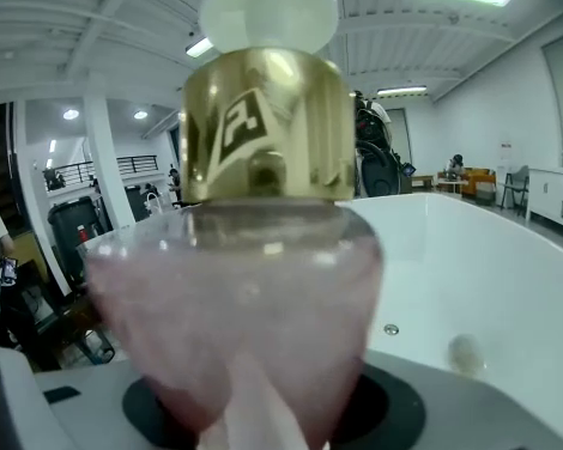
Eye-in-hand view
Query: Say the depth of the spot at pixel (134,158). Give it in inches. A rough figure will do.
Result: 263 inches
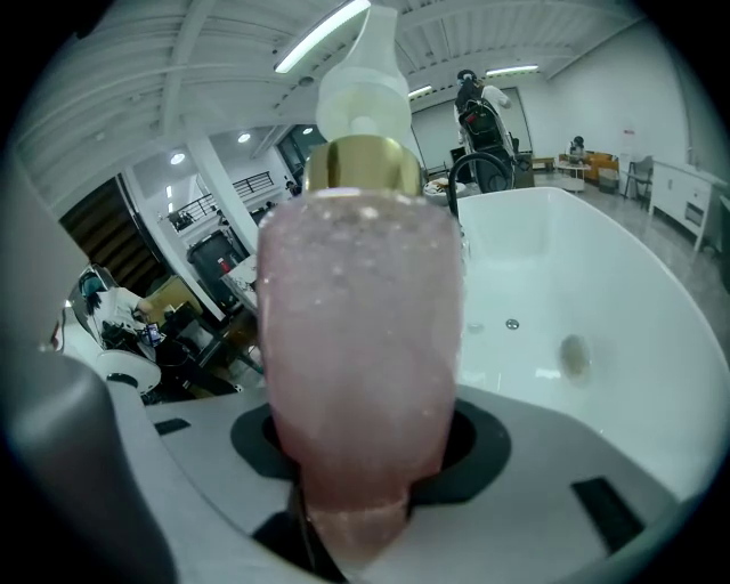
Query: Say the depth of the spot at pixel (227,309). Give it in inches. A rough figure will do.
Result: 74 inches
